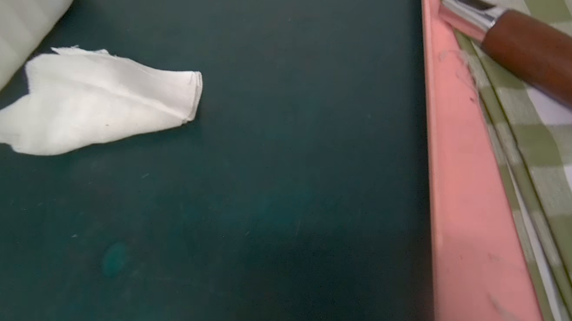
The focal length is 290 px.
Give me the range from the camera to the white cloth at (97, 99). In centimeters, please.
Around 16.4 centimeters.
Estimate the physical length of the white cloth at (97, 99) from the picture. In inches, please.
I'd guess 4.2 inches.
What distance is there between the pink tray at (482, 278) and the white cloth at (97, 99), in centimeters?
Just about 21.7 centimeters.
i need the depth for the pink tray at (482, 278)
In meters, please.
Looks like 0.136 meters.
